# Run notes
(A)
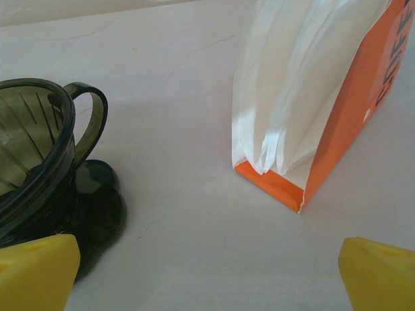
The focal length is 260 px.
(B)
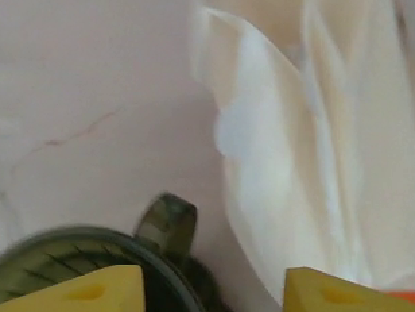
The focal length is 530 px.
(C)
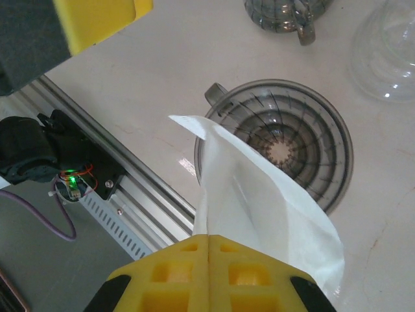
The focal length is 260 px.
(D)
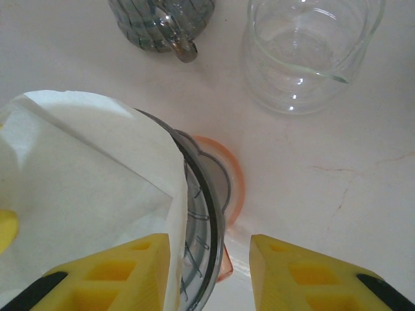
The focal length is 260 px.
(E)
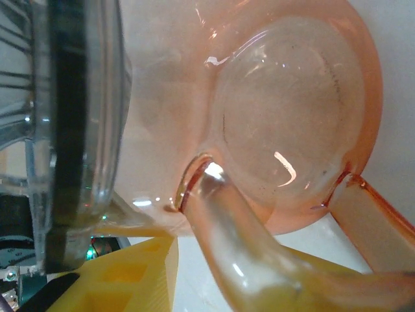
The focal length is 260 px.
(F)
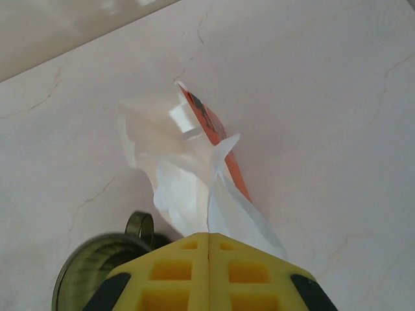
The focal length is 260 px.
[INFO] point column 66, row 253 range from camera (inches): 12
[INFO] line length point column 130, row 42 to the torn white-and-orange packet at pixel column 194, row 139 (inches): 7
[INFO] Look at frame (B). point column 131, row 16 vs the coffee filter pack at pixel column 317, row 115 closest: coffee filter pack at pixel column 317, row 115
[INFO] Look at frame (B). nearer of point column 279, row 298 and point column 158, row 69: point column 279, row 298
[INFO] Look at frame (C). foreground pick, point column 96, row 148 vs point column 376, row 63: point column 376, row 63
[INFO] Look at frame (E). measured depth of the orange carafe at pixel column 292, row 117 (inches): 4
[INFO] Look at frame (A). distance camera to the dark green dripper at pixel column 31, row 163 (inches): 7
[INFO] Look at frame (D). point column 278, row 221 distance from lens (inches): 10
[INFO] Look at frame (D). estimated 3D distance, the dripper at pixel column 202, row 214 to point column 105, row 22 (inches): 11
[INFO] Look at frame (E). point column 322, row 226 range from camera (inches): 4
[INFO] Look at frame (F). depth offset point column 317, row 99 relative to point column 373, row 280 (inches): 2
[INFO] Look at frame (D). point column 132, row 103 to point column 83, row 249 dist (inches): 7
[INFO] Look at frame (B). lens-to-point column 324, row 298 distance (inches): 3
